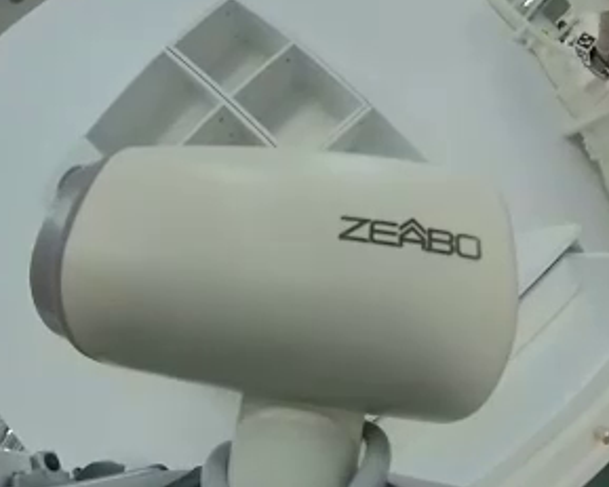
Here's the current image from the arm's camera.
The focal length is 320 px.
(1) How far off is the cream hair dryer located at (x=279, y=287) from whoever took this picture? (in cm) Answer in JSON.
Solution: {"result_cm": 7.0}
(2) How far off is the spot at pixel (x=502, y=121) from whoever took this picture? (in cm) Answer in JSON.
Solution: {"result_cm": 115.4}
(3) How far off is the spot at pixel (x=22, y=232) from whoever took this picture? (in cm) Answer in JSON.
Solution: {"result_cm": 122.5}
